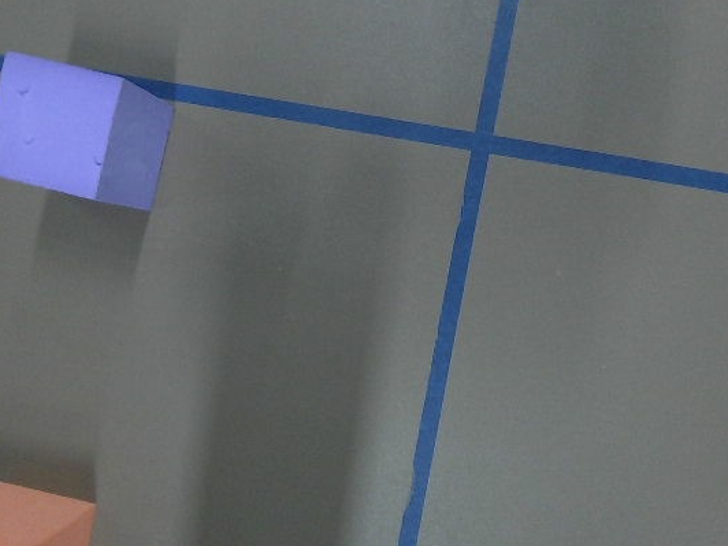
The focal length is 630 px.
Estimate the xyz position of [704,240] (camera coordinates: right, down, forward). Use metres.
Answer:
(0.183, -0.018, 0.333)

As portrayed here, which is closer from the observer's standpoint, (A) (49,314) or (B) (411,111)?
(B) (411,111)

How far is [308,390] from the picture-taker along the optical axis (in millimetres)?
356

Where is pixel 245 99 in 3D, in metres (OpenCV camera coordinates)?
(-0.067, -0.098, 0.358)

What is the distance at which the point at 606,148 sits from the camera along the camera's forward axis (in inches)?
13.30

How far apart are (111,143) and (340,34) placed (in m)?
0.14

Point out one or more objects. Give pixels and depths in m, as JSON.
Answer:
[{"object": "purple block", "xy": [75, 147], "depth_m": 0.306}, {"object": "orange block", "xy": [10, 542], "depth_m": 0.314}]

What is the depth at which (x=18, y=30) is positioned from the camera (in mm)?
372

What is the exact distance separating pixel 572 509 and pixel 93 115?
31.9 cm

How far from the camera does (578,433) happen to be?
341mm

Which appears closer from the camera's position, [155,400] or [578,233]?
[578,233]

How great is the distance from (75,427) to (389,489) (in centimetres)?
18.3

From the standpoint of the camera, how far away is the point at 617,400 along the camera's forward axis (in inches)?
13.32

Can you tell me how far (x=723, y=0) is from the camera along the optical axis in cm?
33.1

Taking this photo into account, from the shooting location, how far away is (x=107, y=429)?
36.8 centimetres

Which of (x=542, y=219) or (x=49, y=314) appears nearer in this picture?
(x=542, y=219)

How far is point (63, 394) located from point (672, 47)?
39.2 centimetres

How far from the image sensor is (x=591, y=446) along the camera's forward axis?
340 mm
